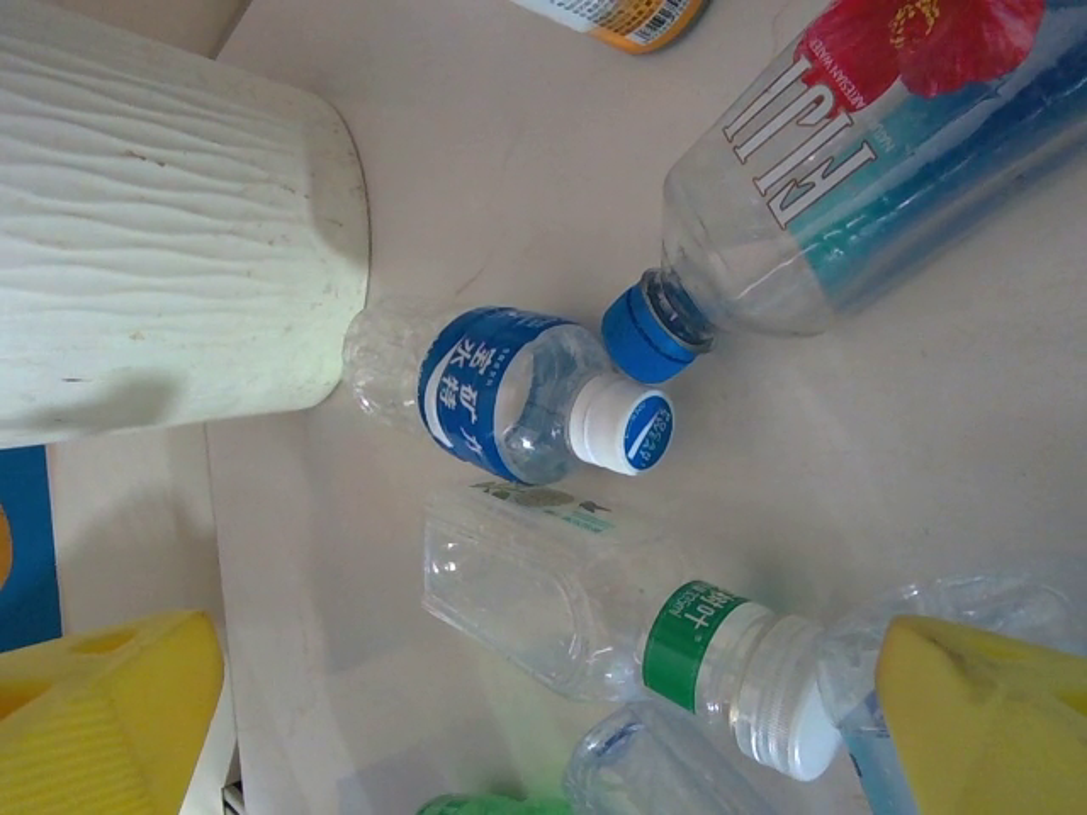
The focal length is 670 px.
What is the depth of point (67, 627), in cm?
62.9
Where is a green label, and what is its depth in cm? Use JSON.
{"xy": [692, 615], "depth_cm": 19.6}
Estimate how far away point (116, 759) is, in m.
0.07
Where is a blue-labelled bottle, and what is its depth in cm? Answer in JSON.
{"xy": [904, 114], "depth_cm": 13.5}
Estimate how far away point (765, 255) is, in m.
0.16
